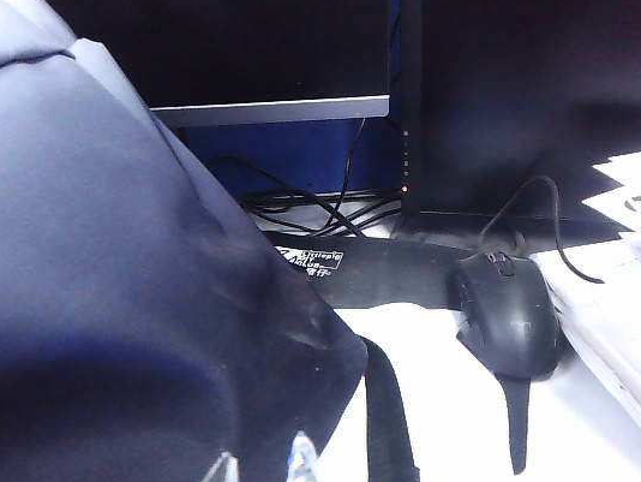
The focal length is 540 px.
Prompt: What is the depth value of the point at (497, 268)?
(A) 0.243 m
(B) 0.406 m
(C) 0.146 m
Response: B

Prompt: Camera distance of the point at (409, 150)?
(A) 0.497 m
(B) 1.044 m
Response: A

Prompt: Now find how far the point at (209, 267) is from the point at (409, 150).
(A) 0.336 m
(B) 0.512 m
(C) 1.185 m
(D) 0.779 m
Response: A

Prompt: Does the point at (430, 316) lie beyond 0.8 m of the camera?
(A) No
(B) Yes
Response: A

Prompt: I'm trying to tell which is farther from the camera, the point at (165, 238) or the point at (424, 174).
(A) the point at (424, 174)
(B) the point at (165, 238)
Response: A

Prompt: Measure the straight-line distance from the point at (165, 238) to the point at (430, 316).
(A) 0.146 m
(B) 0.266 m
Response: B

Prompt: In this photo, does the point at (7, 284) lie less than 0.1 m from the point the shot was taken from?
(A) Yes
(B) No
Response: B

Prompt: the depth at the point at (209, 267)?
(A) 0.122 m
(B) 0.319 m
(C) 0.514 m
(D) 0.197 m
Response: D

